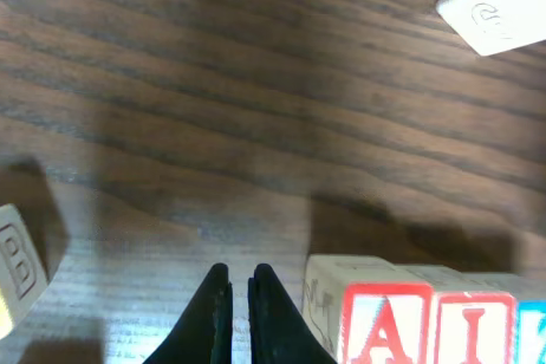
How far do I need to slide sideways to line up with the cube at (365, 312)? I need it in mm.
Right: 38 millimetres.
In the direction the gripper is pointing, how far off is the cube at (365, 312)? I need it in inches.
0.3 inches.
